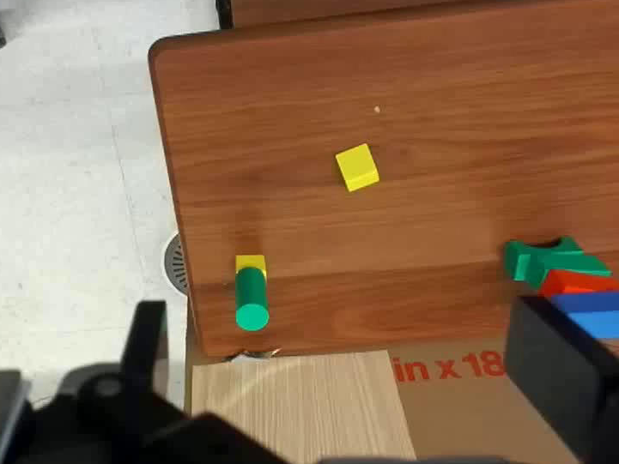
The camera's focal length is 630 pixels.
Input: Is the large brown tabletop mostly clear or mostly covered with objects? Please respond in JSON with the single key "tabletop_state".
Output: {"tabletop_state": "mostly clear"}
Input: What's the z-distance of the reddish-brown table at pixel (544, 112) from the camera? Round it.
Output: Close to 0.58 metres.
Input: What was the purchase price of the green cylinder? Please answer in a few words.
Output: The photo cannot tell.
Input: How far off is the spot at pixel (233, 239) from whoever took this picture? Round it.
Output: Around 0.62 metres.
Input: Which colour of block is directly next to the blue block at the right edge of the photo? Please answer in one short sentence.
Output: A red block is directly next to the blue block.
